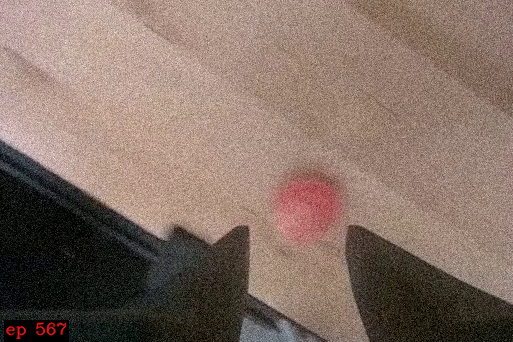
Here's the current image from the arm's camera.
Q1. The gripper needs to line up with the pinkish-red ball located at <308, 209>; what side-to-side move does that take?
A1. right by 0.006 metres

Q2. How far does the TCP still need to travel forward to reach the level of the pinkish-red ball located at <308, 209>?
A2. 0.040 metres

